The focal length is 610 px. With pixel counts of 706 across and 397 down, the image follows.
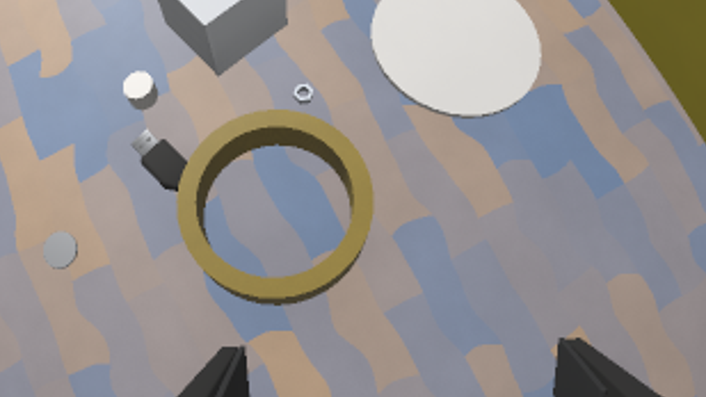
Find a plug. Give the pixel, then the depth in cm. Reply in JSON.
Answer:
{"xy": [161, 160], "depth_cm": 30.4}

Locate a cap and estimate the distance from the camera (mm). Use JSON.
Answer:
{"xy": [140, 90], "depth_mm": 312}

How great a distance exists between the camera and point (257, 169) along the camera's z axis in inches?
12.47

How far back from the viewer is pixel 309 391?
0.930 feet

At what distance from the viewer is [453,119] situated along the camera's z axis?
334 millimetres

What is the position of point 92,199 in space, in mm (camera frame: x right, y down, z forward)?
(-140, -1, 306)

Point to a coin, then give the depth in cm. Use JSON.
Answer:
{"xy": [60, 249], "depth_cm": 29.4}

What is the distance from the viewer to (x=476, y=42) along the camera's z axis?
34.6cm

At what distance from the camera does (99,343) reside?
0.928 ft

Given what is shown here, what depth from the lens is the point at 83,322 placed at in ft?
0.94

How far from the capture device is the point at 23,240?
0.30 m

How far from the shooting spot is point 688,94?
2.101 feet
